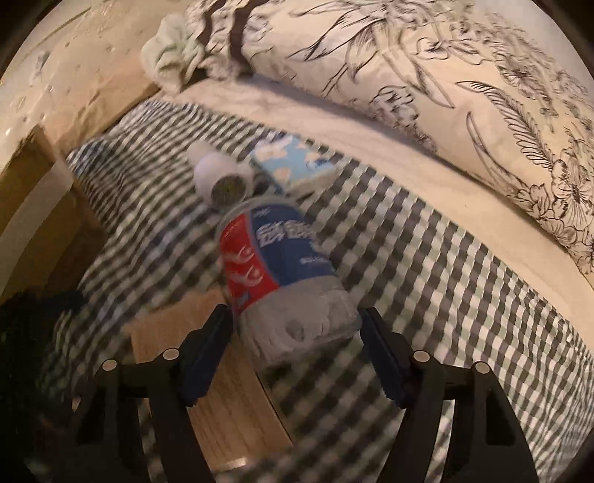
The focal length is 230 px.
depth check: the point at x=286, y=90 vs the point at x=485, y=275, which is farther The point at x=286, y=90.
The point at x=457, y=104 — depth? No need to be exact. 14 centimeters.
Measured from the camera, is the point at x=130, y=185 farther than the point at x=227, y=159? Yes.
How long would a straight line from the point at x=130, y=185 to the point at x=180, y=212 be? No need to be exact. 11 centimeters.
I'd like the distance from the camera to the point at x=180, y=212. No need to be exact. 19 centimeters.
